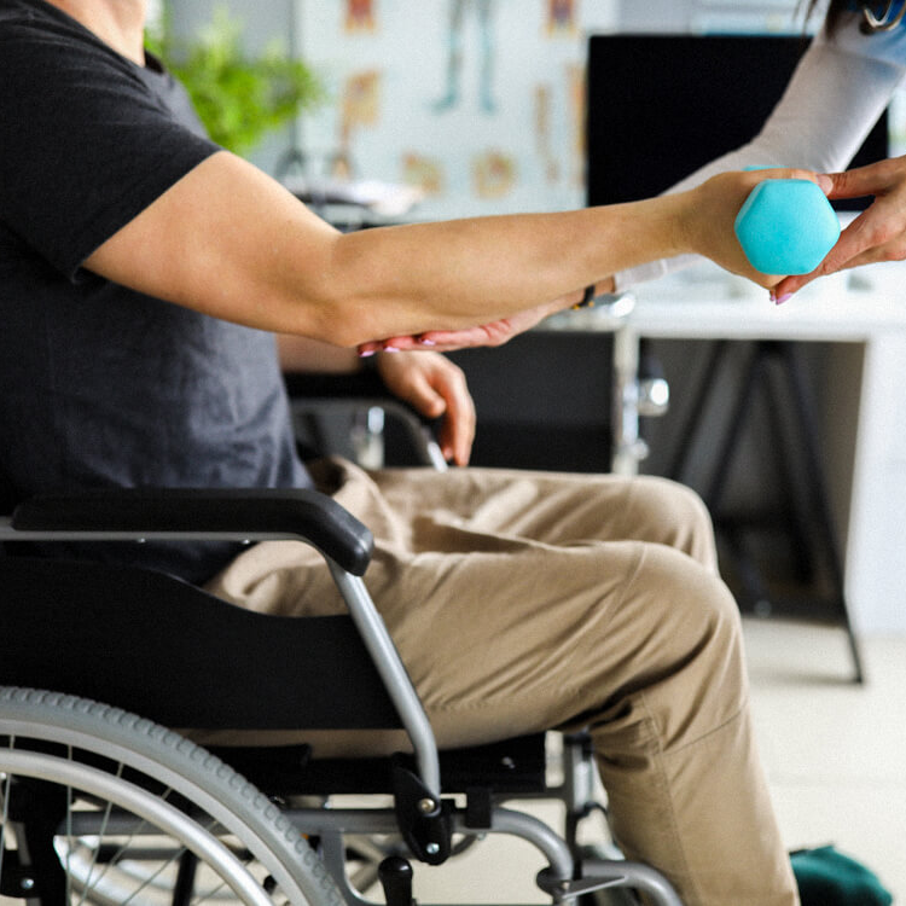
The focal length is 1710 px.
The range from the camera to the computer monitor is 2.71 m.
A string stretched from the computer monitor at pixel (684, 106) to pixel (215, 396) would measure 1.27 m.
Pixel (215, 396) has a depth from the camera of 1.71 m.
